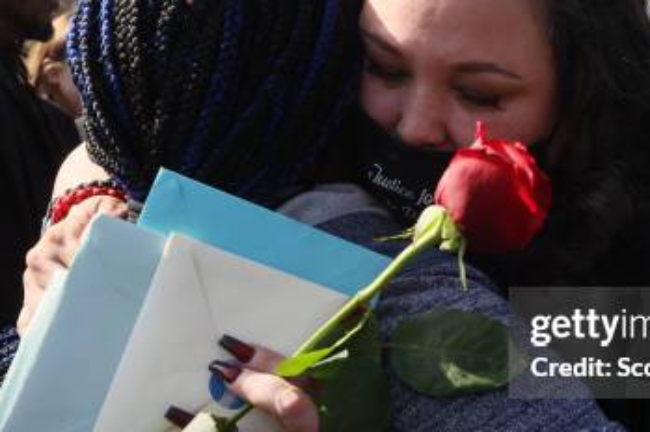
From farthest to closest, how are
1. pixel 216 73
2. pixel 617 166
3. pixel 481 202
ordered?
pixel 617 166 → pixel 216 73 → pixel 481 202

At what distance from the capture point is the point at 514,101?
1442 millimetres

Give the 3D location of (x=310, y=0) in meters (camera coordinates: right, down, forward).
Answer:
(-0.02, -0.26, 1.35)

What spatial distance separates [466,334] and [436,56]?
403 millimetres

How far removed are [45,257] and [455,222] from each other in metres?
0.56

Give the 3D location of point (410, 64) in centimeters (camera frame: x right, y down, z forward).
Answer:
(11, -19, 141)

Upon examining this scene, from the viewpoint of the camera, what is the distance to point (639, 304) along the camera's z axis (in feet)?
4.75

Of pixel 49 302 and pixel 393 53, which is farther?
pixel 393 53

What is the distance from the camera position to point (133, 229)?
1181 mm

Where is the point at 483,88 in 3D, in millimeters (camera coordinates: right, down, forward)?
(200, -162, 1414)

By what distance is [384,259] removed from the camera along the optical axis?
1228 mm

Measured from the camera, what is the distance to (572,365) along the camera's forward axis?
4.43 ft

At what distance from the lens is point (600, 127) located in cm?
150

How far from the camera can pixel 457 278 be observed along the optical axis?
1.25m

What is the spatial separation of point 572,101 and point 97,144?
62cm

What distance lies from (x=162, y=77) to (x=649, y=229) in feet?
2.15

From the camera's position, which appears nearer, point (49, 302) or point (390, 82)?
point (49, 302)

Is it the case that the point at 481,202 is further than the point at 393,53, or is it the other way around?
the point at 393,53

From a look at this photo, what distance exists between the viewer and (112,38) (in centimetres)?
129

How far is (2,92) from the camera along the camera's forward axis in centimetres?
286

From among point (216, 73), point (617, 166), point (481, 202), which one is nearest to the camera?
point (481, 202)

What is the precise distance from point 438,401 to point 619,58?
0.61m

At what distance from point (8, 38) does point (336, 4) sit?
6.13ft
